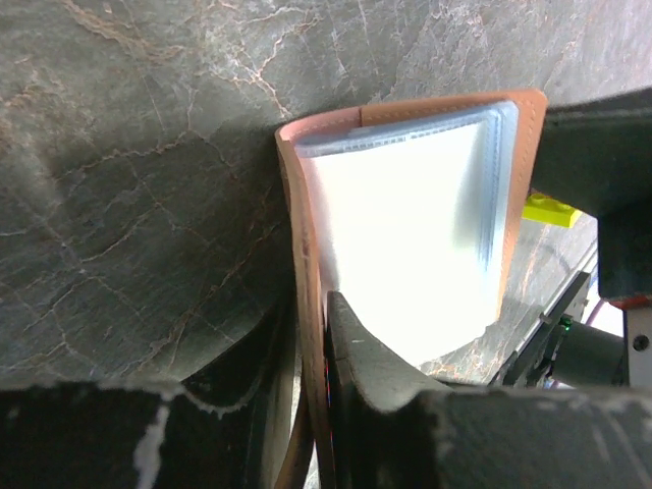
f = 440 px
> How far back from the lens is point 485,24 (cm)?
19.9 cm
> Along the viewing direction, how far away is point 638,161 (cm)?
15.0 cm
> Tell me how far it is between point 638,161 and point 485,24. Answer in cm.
9.3 cm
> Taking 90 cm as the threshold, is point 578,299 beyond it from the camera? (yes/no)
no
